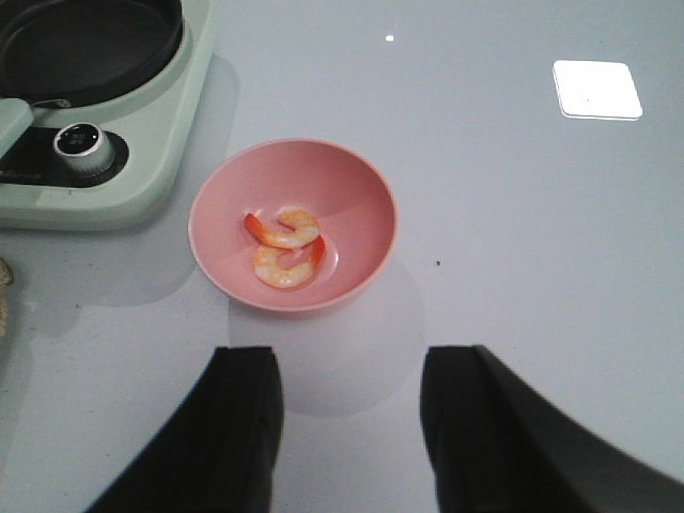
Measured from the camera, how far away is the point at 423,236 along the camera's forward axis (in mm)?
400

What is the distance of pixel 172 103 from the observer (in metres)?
0.39

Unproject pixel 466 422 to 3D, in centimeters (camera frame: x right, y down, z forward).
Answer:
(2.2, 3.0, 9.0)

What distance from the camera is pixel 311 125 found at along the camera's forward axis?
0.47 metres

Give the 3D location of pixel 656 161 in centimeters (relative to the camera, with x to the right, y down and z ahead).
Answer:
(26.5, -6.8, 44.2)

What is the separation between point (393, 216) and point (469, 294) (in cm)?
8.5

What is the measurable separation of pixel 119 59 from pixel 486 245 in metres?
0.32

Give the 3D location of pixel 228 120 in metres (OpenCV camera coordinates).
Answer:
(-0.098, -0.110, 0.468)

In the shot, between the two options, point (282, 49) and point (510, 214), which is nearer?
point (510, 214)

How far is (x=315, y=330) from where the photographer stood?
361 mm

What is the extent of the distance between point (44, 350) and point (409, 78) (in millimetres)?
376

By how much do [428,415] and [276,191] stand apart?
0.976ft

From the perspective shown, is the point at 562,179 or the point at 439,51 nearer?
the point at 562,179

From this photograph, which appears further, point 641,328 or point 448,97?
point 448,97

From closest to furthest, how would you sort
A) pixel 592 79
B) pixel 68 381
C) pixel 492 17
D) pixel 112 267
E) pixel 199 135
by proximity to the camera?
1. pixel 68 381
2. pixel 112 267
3. pixel 199 135
4. pixel 592 79
5. pixel 492 17

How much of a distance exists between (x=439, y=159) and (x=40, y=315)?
324mm

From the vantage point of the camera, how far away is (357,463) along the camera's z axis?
31.5cm

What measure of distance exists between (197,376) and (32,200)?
0.16m

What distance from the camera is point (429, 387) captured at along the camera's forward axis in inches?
4.10

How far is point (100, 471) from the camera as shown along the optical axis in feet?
1.03

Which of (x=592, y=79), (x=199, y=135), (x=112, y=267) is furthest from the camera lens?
(x=592, y=79)

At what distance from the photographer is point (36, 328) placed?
1.187 ft

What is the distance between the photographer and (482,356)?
0.345 ft
